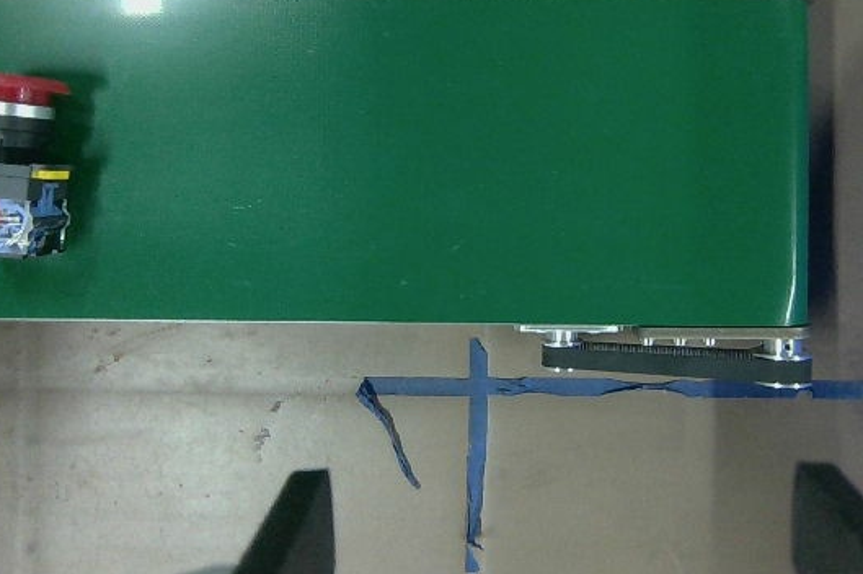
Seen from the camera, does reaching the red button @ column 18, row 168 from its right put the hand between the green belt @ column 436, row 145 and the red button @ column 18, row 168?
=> Yes.
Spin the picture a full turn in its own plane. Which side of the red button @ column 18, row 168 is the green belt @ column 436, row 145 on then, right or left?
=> Right.
